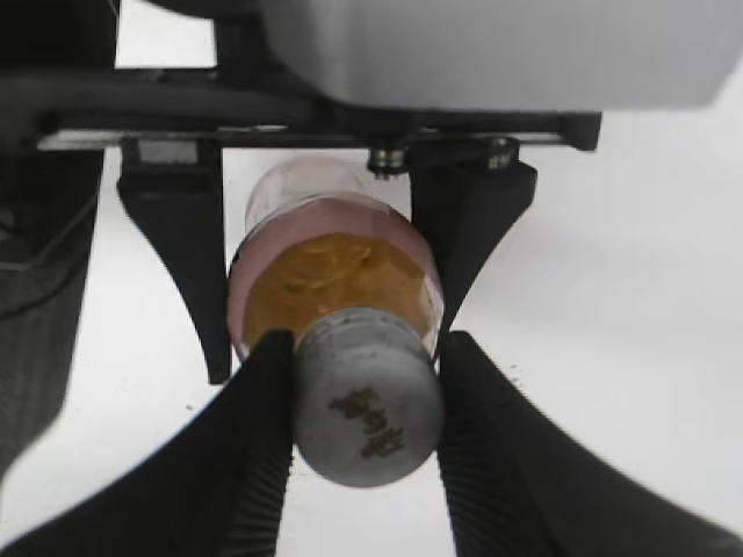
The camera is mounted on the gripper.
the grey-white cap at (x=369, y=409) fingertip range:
1.7 centimeters
